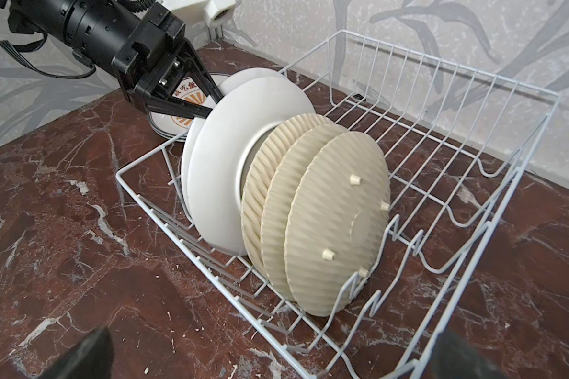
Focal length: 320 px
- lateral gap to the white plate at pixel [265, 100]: Left by 0.007 m.
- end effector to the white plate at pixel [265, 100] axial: 0.263 m.
